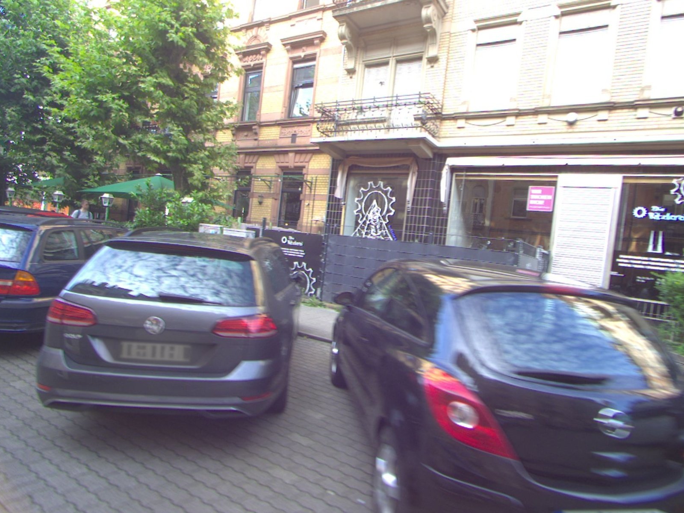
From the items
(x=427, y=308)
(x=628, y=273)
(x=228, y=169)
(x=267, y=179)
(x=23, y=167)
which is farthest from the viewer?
(x=23, y=167)

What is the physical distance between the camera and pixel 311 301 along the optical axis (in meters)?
9.30

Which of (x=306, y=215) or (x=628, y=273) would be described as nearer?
(x=628, y=273)

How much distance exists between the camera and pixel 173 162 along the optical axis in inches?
510

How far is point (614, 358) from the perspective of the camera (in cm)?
209

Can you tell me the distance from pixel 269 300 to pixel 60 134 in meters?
16.1

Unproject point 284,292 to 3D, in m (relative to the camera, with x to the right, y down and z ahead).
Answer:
(-0.52, 0.32, 3.88)

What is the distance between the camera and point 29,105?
15.1 meters

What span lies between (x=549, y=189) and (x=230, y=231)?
7.92 meters

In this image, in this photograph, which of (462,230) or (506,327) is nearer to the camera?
(506,327)

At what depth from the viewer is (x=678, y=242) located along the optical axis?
14.2m

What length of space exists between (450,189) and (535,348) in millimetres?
9112

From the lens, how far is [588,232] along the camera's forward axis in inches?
378

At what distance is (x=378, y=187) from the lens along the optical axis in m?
15.6

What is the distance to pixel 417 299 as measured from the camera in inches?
94.9

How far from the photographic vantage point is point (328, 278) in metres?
9.20

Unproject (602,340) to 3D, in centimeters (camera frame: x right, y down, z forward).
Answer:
(140, 43, 217)

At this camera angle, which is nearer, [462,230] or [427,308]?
[427,308]

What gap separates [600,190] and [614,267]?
175 centimetres

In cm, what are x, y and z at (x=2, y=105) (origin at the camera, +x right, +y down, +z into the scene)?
(-1174, -501, 1553)

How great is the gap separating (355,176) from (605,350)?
37.9ft

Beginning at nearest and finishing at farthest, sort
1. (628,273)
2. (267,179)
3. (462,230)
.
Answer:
(628,273) < (462,230) < (267,179)

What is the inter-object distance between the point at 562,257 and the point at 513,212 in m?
4.46
